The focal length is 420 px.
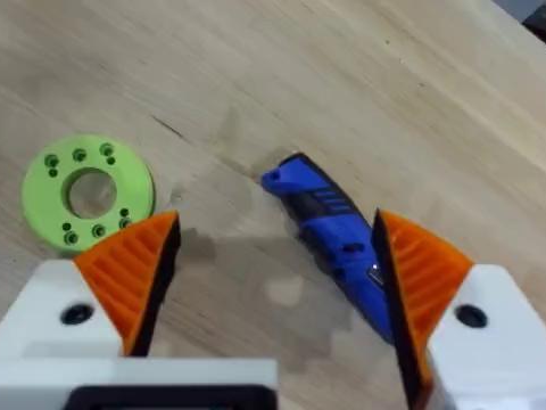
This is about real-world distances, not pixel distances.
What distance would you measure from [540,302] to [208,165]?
13.94 inches

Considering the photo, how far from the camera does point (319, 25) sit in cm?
38.8

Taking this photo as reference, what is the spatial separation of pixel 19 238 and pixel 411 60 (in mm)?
379

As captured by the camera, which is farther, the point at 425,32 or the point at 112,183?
the point at 425,32

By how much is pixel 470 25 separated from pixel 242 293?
14.32 inches

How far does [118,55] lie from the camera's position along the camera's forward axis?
0.334 meters

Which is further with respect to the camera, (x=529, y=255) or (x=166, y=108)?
(x=529, y=255)

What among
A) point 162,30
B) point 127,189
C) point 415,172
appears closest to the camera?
point 127,189

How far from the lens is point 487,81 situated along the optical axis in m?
0.435

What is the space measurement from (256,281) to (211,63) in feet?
0.623

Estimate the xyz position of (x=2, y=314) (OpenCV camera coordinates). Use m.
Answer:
(-0.192, 0.078, 0.293)

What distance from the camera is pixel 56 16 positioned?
1.063 feet

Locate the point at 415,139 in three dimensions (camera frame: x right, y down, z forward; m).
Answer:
(0.138, -0.063, 0.403)

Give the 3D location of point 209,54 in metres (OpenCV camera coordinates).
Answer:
(-0.054, -0.130, 0.356)

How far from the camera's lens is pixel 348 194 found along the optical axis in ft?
1.236

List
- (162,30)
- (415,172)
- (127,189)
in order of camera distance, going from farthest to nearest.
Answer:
1. (415,172)
2. (162,30)
3. (127,189)

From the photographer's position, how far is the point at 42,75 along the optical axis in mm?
317

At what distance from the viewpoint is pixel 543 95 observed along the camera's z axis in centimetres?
45.4

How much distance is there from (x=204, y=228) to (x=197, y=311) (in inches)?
2.59

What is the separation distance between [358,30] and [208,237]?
0.805ft

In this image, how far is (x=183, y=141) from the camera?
0.341m

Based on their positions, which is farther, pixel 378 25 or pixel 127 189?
pixel 378 25

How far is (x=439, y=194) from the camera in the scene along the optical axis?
1.320 feet
